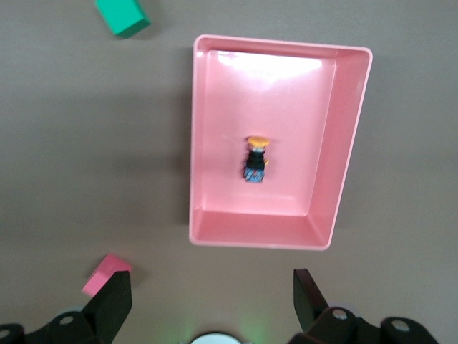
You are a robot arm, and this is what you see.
Can you see a toy figurine?
yes
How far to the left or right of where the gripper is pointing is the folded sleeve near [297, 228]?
The camera can't see the folded sleeve from here.
Give a pixel on the tray, and its distance along the optical axis in centimetres.
[346, 150], 43 cm
